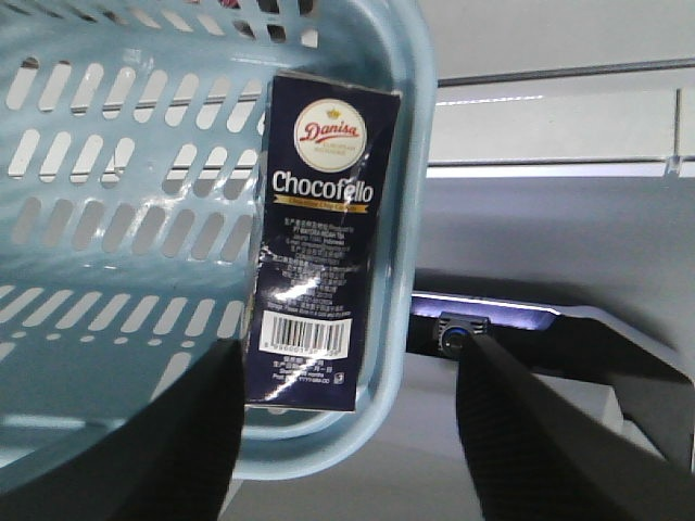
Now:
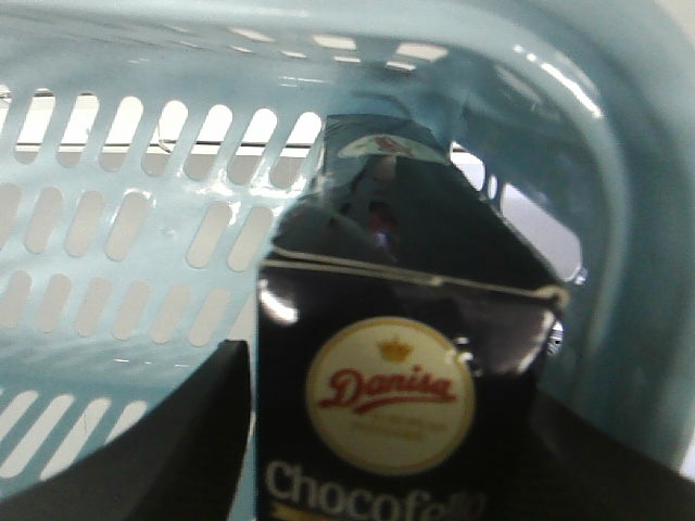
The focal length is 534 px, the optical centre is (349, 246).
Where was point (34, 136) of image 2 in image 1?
[53, 93]
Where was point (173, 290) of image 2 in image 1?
[151, 211]
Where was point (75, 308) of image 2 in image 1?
[74, 227]
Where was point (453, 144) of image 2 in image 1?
hidden
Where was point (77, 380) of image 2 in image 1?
[74, 282]
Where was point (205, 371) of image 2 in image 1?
on the gripper
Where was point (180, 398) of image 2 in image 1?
on the gripper
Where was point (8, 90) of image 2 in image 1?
[37, 59]
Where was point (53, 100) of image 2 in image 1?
[71, 67]
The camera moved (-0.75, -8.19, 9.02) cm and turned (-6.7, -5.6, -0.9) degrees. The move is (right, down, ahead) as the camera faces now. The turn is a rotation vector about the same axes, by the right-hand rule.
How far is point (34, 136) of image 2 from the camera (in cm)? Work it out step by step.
Match in image 1: (53, 93)
Lens distortion: small
With the camera's turn undone = (53, 93) rotated by (6.7, 5.6, 0.9) degrees = (110, 28)
Parallax in y = 28 - 136 = -108 px
Pixels from centre = 28 - 246 = -218 px
Depth = (focal length * move down - pixels from centre * move ahead) / parallax = (534 * (-8.19) - (-218) * 9.02) / (-108) = (-4373.46 - (-1966.36)) / (-108) = -2407.1 / (-108) = 22.3 cm
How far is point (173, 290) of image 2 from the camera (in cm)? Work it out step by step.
Match in image 1: (151, 211)
Lens distortion: small
With the camera's turn undone = (151, 211) rotated by (6.7, 5.6, 0.9) degrees = (207, 147)
Parallax in y = 147 - 290 = -143 px
Pixels from centre = 147 - 246 = -99 px
Depth = (focal length * move down - pixels from centre * move ahead) / parallax = (534 * (-8.19) - (-99) * 9.02) / (-143) = (-4373.46 - (-892.98)) / (-143) = -3480.48 / (-143) = 24.3 cm
